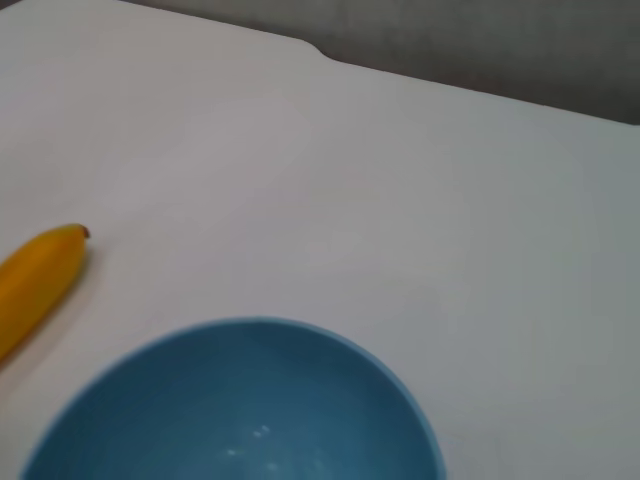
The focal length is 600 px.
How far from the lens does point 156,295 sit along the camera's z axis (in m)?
0.368

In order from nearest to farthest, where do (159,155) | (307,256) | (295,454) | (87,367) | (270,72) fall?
1. (295,454)
2. (87,367)
3. (307,256)
4. (159,155)
5. (270,72)

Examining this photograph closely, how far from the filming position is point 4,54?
655mm

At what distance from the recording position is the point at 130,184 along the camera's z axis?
0.458 m

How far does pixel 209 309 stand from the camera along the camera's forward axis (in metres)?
0.356

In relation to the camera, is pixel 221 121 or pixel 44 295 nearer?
pixel 44 295

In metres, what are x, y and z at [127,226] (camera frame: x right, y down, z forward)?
(-0.137, -0.010, 0.420)

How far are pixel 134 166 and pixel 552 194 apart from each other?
311 millimetres

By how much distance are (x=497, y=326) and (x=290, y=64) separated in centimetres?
36.3

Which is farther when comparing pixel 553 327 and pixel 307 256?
pixel 307 256

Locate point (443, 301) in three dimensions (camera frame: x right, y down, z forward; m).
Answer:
(0.067, 0.035, 0.349)

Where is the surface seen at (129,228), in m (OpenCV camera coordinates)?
(-0.136, -0.009, 0.419)

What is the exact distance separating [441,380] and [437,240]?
10.8 centimetres

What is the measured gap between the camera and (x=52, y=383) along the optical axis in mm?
324

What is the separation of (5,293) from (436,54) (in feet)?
1.328

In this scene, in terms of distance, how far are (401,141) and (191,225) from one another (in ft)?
0.583

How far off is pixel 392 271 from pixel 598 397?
13.1 cm

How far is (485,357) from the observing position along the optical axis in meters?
0.319

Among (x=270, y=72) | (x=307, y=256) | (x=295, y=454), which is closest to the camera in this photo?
(x=295, y=454)

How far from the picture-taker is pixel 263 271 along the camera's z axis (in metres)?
0.377

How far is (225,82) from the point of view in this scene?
575 mm

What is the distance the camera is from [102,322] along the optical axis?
1.163 feet

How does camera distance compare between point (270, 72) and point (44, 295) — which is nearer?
point (44, 295)
